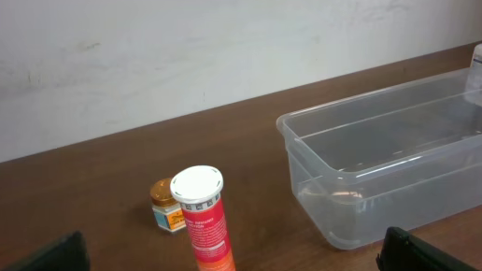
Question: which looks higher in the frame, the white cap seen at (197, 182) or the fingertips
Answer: The white cap seen at (197, 182)

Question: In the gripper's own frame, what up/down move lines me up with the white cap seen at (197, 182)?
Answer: Down 3.3 centimetres

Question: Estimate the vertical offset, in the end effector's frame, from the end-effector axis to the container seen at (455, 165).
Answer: Down 6.8 centimetres

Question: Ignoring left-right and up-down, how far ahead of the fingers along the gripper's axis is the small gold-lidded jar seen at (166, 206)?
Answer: 19.3 centimetres

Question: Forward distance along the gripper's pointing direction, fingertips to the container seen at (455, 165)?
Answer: 15.9 centimetres

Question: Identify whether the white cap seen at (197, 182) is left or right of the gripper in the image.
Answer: Left

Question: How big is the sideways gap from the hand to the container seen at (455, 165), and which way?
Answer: Right 19.5 centimetres

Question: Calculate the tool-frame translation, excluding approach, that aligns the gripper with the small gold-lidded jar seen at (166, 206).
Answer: Left 7.7 centimetres and down 14.1 centimetres

